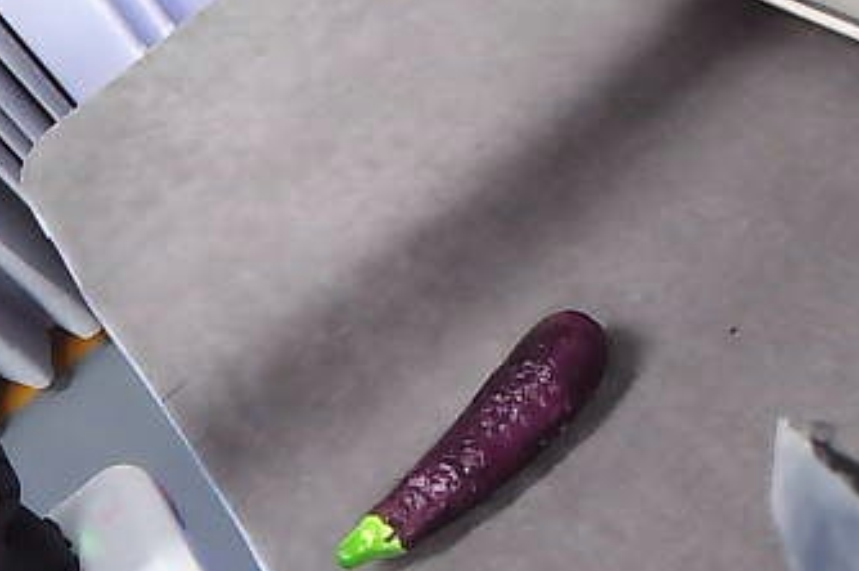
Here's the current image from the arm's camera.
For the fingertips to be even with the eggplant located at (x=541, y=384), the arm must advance 37.5 centimetres.
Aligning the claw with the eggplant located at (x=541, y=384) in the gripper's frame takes 7.2 centimetres to the right and 19.3 centimetres down.
